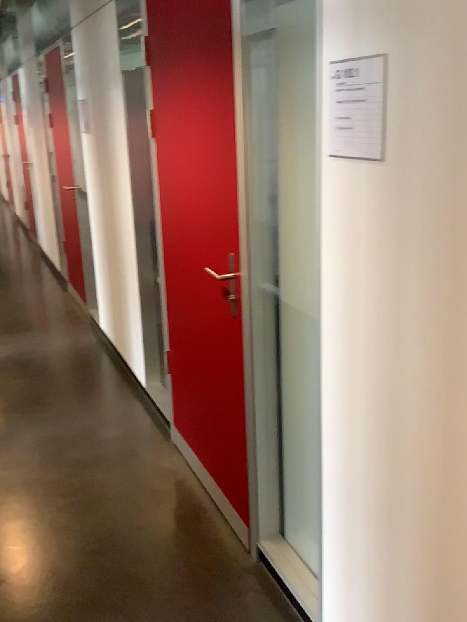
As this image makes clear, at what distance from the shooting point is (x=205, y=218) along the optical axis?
8.11 feet

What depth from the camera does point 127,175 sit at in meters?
3.70

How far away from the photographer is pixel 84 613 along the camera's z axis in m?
2.24

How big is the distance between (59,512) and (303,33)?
2.09 m

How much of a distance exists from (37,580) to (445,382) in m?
1.76

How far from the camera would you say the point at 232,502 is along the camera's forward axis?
105 inches

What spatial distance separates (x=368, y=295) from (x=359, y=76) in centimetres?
49

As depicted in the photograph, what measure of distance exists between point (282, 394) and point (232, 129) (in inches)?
35.2

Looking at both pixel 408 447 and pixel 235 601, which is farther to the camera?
pixel 235 601

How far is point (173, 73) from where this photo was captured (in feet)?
8.50

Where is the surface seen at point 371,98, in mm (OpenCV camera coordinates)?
(293, -451, 1375)

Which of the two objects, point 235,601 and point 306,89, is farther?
point 235,601

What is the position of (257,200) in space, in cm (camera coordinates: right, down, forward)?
(7, -35, 204)

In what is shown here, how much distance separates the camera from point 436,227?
4.08 feet

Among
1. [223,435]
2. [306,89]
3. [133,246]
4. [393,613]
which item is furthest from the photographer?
[133,246]

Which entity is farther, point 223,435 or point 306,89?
point 223,435

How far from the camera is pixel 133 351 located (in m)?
4.02

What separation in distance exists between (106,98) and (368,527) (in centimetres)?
288

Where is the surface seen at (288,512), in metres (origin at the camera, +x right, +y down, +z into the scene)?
(0.19, 0.71, 2.36)

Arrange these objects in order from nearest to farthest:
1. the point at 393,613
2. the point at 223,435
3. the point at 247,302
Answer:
the point at 393,613 < the point at 247,302 < the point at 223,435

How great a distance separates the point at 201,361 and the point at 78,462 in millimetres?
884

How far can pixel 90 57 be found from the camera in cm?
375

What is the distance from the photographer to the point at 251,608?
7.35 ft
